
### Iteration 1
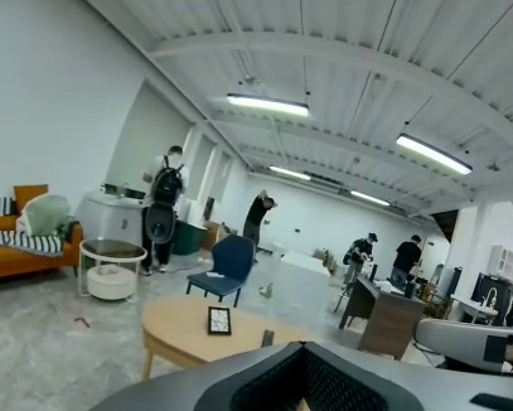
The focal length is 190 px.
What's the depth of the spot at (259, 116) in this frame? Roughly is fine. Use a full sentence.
The camera's distance to the spot at (259, 116) comes out to 3.8 metres.

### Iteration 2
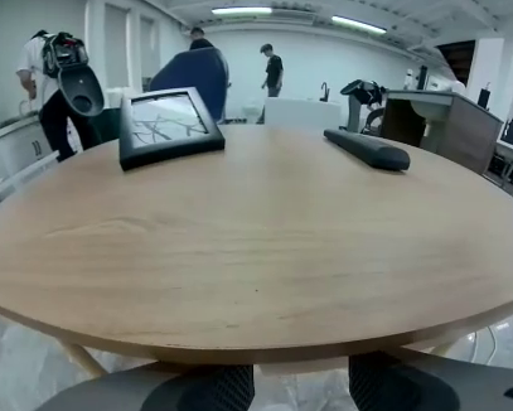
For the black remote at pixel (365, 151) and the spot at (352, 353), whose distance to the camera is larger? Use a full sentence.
Of the black remote at pixel (365, 151) and the spot at (352, 353), the one sitting further away is the black remote at pixel (365, 151).
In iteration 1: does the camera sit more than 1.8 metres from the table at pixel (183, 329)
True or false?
False.
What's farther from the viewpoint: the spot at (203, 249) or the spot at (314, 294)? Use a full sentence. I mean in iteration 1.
When the spot at (203, 249) and the spot at (314, 294) are compared by camera distance, the farther is the spot at (203, 249).
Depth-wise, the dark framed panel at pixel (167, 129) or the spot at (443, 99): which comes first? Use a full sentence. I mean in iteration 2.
Of the dark framed panel at pixel (167, 129) and the spot at (443, 99), the camera is closer to the dark framed panel at pixel (167, 129).
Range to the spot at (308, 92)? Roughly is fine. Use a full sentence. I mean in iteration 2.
The camera is separated from the spot at (308, 92) by 4.8 metres.
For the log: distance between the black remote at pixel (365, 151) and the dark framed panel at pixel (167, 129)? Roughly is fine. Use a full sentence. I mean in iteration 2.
The distance of the black remote at pixel (365, 151) from the dark framed panel at pixel (167, 129) is about 0.2 metres.
